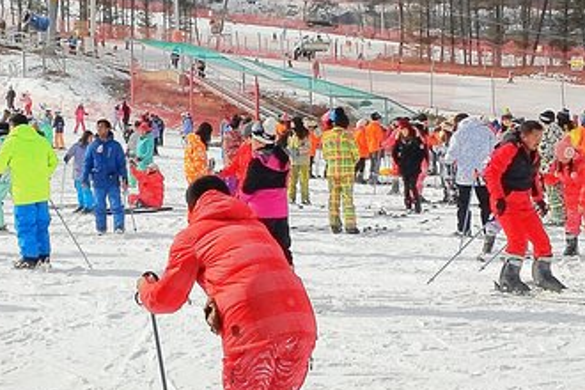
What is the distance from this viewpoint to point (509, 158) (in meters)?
8.73

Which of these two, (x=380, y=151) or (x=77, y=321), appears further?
(x=380, y=151)

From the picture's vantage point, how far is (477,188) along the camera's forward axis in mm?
13102

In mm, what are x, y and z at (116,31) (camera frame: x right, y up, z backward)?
(-9298, 8643, -56082)

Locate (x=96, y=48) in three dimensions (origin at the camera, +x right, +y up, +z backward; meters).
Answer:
(-7.89, 5.89, -42.86)

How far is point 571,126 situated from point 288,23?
202 ft

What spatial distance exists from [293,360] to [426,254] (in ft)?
25.5

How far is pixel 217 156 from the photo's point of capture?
83.6 feet

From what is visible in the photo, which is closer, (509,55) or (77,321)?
(77,321)

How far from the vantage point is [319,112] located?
35445 millimetres

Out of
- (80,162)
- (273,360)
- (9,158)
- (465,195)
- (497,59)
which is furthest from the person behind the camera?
(497,59)

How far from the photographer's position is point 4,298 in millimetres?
8844

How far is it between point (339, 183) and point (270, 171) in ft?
15.7

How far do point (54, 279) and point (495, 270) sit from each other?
4153mm

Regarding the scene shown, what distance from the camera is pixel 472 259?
36.4 ft

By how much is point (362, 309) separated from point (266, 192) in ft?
3.90

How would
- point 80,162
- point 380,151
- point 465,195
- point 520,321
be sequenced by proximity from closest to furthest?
point 520,321 → point 465,195 → point 80,162 → point 380,151

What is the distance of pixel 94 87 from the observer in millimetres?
39137

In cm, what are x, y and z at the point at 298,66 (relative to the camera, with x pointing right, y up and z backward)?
(28, 589, -4902)

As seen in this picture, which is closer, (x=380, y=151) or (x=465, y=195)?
(x=465, y=195)

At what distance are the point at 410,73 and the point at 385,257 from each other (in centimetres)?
3633

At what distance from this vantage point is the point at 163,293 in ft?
13.5

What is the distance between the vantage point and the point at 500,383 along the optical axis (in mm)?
6209
